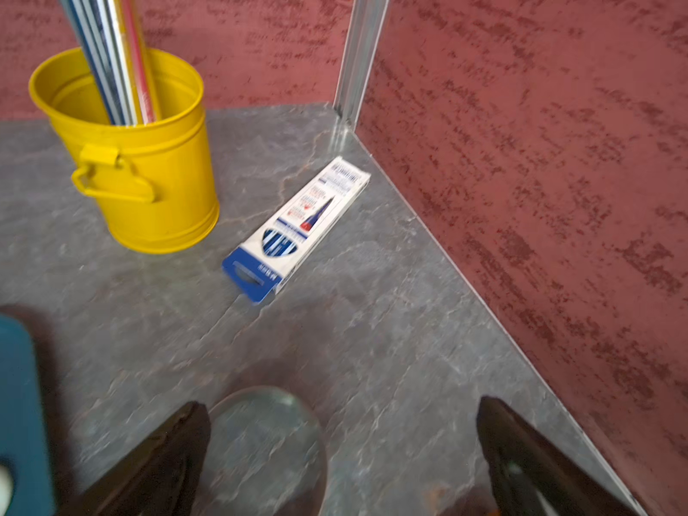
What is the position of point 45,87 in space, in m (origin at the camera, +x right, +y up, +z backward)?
(-0.183, 0.097, -0.171)

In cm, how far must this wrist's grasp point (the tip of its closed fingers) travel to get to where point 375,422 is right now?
13.5

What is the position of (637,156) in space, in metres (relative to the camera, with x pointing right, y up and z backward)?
(0.216, 0.070, -0.216)

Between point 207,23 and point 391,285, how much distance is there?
0.348 metres

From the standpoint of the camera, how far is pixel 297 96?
1.464 feet

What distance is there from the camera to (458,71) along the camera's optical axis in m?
0.316

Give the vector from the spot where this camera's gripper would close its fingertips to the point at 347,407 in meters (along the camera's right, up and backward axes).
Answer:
(0.004, -0.053, -0.118)

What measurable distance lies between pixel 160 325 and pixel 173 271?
0.044 meters

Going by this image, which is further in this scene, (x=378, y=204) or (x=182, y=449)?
(x=378, y=204)

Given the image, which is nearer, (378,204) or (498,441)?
(498,441)

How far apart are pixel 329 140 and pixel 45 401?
35.9 cm

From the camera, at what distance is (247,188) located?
12.22 inches

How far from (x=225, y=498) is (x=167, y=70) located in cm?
27.4

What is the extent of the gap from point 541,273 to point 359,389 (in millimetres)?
214

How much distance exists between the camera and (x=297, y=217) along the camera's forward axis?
0.929 feet

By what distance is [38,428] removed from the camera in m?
0.162

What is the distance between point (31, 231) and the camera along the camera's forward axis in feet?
0.752

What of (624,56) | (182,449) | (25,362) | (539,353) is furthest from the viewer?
(539,353)

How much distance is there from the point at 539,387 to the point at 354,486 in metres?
0.185

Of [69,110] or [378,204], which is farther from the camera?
[378,204]

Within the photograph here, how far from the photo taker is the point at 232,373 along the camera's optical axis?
20.8 centimetres

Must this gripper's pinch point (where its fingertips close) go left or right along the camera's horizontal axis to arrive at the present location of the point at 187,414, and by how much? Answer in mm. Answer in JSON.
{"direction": "left", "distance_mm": 46}

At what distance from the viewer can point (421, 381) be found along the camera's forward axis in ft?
0.783

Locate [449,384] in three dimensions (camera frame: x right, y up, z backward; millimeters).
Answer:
(87, -97, -243)

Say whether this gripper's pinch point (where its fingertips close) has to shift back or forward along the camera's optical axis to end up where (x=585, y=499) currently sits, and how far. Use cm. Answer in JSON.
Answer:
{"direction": "back", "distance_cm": 3.5}

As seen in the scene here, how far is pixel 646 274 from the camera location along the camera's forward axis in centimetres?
22.7

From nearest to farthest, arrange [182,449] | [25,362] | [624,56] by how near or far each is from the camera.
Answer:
[182,449], [25,362], [624,56]
